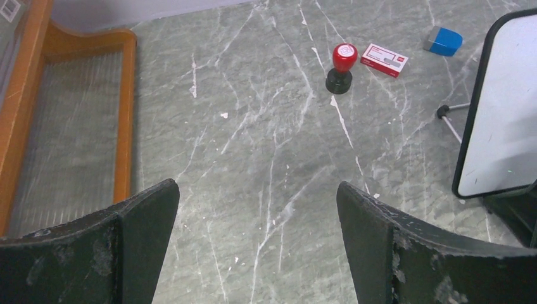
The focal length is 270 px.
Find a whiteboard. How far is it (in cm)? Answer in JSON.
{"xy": [506, 114], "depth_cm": 29.2}
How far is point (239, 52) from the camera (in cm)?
50.3
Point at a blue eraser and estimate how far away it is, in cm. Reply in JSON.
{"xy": [444, 41], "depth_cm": 45.8}
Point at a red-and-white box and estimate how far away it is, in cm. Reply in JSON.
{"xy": [384, 60], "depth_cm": 45.6}
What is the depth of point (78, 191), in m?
0.399
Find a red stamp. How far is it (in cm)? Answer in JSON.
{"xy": [342, 66], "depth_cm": 39.9}
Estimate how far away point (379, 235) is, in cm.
9.2
